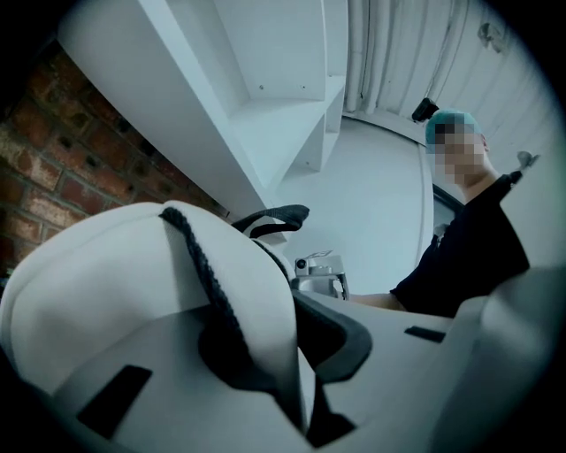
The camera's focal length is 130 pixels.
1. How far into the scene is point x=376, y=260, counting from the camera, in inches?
About 26.3 in.
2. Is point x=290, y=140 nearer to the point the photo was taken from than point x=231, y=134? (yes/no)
no
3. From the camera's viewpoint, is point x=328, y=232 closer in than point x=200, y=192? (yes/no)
no
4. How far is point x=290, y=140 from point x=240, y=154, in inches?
It comes to 5.8 in.
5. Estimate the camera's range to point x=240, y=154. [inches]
I'd estimate 4.9 in.
